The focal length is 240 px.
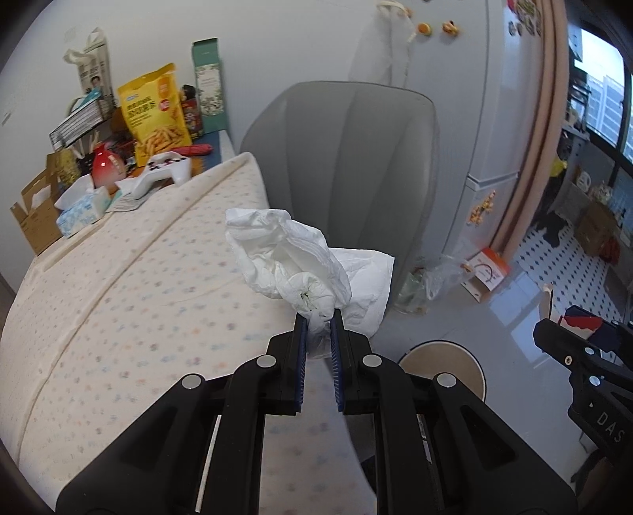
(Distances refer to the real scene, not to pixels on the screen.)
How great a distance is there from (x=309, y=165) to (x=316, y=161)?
20mm

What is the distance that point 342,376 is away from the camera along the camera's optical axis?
0.234 feet

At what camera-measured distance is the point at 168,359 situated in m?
0.19

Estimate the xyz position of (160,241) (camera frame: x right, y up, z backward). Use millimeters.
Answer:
(-236, 19, -313)

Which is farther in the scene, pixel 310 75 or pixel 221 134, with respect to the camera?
pixel 310 75

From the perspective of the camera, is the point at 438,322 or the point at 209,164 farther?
the point at 438,322

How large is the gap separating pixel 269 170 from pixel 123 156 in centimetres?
57.7

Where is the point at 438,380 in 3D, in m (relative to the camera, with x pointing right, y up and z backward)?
(0.039, -0.040, -0.062)

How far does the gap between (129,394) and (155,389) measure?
3.5cm

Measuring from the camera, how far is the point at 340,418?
0.17 meters

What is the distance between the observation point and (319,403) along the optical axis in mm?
167

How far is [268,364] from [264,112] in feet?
2.00

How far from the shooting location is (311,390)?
175 mm

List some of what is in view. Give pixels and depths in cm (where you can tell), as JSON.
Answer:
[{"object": "crumpled white tissue", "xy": [293, 262], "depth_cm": 11.1}, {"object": "bin", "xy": [443, 369]}, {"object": "dotted table", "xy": [119, 309], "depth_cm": 22.6}]

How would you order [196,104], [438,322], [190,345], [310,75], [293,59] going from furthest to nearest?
[438,322], [310,75], [293,59], [196,104], [190,345]

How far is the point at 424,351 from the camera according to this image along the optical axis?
0.52 m

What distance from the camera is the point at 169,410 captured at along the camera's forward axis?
0.05 meters

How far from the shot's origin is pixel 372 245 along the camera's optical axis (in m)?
0.47
